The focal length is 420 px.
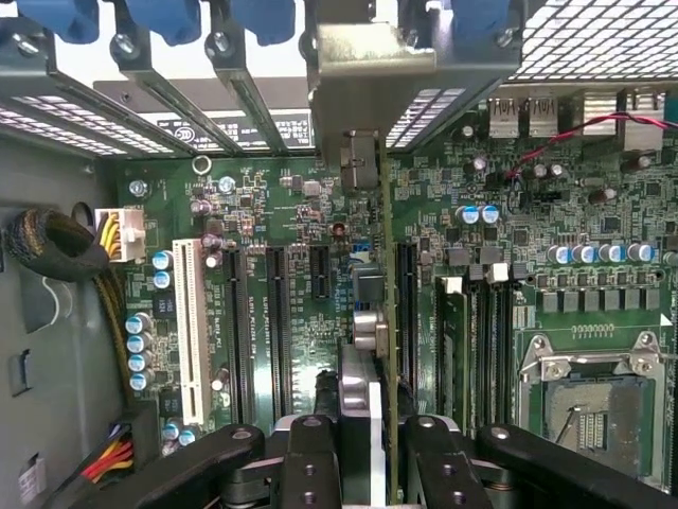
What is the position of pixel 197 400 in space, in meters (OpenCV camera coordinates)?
(-0.064, 0.065, 0.190)

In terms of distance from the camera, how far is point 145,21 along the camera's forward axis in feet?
0.26

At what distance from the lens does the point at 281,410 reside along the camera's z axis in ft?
0.67

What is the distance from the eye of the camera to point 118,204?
200 mm

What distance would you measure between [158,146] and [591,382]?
0.23 metres

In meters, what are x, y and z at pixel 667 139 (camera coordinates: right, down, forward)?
(0.161, -0.058, 0.201)

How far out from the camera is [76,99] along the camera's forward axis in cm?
10.5

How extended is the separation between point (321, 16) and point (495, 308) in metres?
0.16

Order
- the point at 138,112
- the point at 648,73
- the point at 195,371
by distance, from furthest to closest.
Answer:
the point at 195,371 > the point at 648,73 > the point at 138,112

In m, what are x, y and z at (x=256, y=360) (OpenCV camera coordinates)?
(-0.039, 0.048, 0.201)

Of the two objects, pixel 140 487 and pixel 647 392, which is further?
pixel 647 392

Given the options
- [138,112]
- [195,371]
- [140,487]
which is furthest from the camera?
[195,371]

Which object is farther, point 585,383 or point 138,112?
point 585,383

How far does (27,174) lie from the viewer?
0.480 feet

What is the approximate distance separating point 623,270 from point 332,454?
18.6 centimetres

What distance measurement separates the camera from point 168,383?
20.1 centimetres

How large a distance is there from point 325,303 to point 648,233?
0.16m

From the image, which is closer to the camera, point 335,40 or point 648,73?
point 335,40

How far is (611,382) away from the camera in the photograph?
0.21 metres

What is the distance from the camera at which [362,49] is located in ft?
0.29

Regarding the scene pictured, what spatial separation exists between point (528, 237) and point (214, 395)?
0.557 feet

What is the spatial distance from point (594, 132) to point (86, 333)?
0.23 metres

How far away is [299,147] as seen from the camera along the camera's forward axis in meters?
0.19
